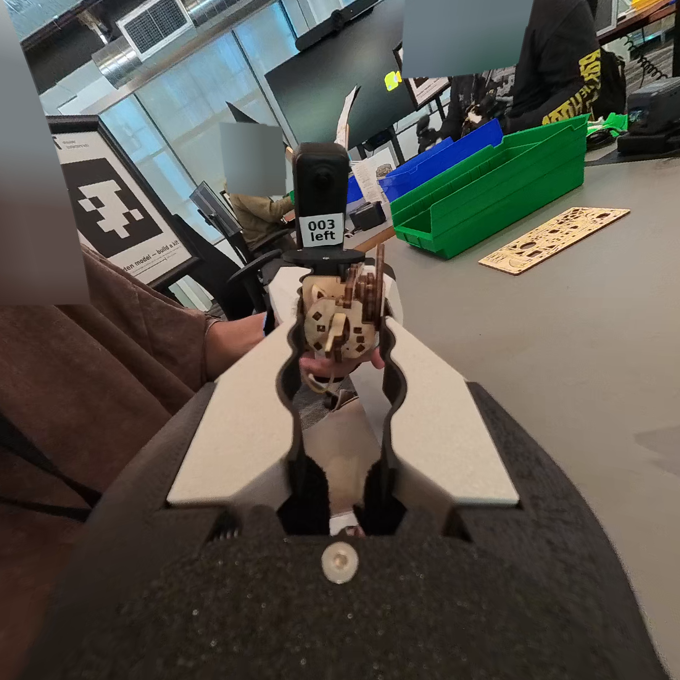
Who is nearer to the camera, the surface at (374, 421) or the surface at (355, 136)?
The surface at (374, 421).
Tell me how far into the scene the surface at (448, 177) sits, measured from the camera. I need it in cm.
68.0 cm.
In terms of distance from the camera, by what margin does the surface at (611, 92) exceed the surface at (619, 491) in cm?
102.4 cm.
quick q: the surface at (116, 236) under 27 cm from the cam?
No.
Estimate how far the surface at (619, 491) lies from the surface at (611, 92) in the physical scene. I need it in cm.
170.7 cm.
